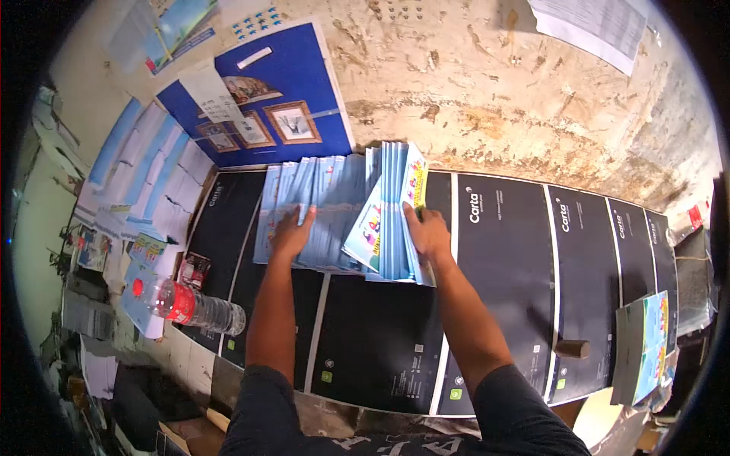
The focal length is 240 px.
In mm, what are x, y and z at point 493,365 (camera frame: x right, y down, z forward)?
(173, 190, 257)

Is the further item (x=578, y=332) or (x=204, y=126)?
(x=204, y=126)

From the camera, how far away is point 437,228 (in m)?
0.443

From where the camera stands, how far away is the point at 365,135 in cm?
55.0

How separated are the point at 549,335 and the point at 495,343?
27.1 centimetres

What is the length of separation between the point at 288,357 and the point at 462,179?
22.46 inches

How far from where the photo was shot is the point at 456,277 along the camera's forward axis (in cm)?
37.7

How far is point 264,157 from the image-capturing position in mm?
675

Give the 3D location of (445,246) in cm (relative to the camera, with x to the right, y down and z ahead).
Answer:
(14.0, 3.1, 42.2)

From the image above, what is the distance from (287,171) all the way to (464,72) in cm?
53.2

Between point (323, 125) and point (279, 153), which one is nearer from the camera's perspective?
point (323, 125)

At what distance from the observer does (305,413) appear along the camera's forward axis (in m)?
1.005

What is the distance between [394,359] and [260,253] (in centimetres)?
42.1

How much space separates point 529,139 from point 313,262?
0.587 meters

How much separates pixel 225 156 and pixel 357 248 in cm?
63.4

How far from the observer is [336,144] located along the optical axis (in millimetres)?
590

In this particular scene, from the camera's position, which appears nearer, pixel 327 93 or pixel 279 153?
pixel 327 93

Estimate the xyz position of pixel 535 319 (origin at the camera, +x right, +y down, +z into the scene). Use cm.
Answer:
(38.1, 20.7, 41.2)

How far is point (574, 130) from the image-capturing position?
350mm

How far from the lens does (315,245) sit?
20.52 inches

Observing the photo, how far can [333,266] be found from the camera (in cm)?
49.2
